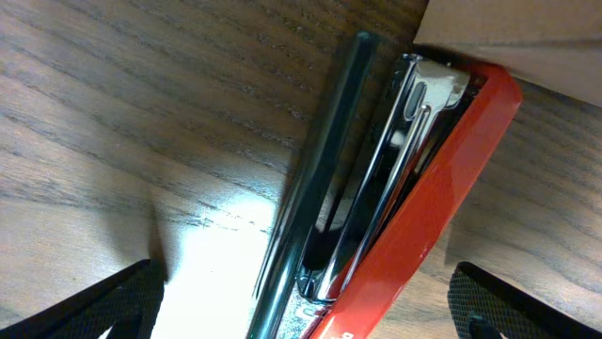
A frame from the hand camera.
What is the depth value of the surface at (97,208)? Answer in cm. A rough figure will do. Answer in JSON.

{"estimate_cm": 9}

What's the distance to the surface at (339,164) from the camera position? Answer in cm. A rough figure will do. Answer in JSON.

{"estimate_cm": 8}

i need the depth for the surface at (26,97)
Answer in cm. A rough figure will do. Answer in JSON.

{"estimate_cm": 7}

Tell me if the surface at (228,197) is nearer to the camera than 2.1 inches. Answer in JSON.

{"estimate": false}

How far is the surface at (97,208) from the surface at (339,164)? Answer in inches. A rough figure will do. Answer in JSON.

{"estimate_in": 3}

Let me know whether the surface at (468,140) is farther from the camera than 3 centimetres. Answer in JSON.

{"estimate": true}

